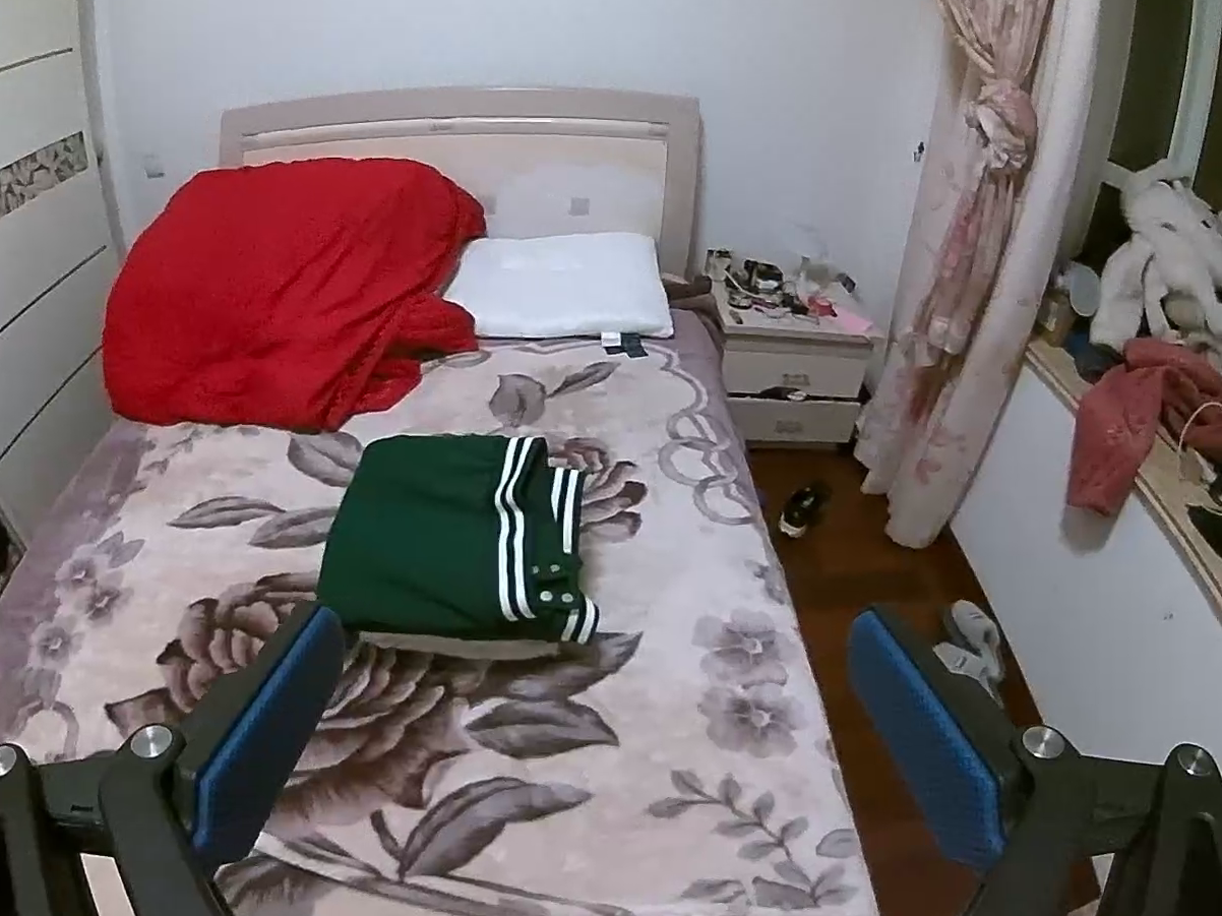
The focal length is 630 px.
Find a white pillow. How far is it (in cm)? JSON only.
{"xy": [551, 287], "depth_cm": 163.2}
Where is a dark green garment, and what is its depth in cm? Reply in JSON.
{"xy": [455, 535], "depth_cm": 92.3}
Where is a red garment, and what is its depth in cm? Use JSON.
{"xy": [275, 296], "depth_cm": 125.5}
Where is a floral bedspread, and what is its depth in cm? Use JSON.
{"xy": [529, 851], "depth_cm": 68.3}
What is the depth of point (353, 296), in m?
1.330
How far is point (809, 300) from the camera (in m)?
1.910
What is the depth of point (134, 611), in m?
0.844
